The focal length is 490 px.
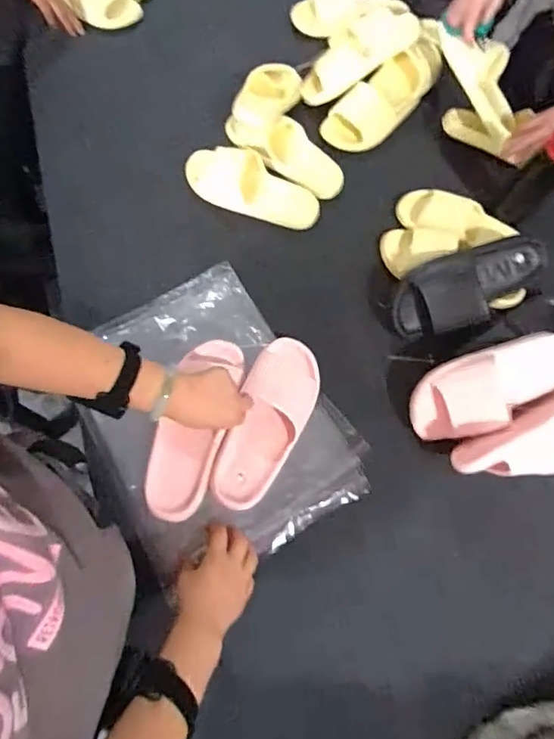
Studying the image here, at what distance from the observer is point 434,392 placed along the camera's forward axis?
0.73 meters

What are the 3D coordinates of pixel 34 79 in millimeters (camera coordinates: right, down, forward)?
(-567, -678, 1076)

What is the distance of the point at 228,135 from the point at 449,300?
0.52 meters

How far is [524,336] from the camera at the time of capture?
0.74m

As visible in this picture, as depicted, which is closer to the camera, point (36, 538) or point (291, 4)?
point (36, 538)

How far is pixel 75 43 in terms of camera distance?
1.02 metres

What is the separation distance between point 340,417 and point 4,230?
91.2 cm

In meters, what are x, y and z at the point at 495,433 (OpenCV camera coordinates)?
(0.305, 0.087, 0.724)

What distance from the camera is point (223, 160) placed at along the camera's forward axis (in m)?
0.86

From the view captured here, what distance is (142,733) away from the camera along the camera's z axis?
437 mm

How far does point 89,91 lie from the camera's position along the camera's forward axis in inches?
43.75

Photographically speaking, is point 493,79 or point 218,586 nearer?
point 218,586

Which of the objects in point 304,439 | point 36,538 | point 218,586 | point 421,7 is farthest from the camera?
point 421,7

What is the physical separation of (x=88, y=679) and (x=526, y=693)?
0.53 m

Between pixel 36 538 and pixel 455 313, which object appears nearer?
pixel 36 538

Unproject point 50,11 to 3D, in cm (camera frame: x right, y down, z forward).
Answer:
(-47.3, -74.7, 95.2)

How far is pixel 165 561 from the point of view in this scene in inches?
26.49

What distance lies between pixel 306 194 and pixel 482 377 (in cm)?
42.8

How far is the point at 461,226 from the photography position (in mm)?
889

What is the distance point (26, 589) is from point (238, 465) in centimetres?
37.4

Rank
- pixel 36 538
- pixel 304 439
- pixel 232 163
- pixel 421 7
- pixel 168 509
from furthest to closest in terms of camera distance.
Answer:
pixel 421 7 > pixel 232 163 > pixel 304 439 > pixel 168 509 > pixel 36 538

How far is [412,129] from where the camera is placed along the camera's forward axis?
39.76 inches

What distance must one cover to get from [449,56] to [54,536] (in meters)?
1.02
